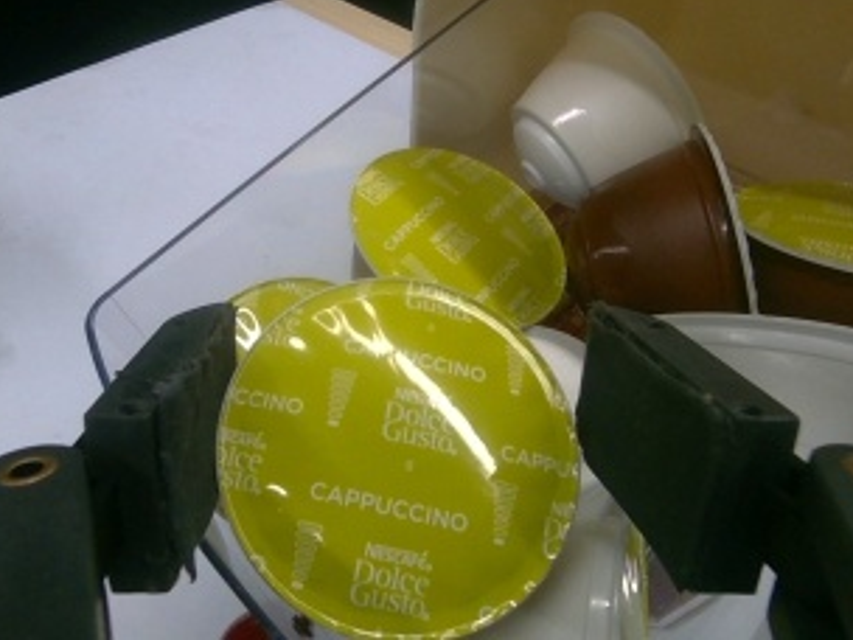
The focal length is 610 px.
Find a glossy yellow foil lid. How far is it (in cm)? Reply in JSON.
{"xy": [399, 450], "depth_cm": 8.0}
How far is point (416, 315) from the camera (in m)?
0.09
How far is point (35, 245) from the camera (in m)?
0.33
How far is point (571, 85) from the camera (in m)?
0.15
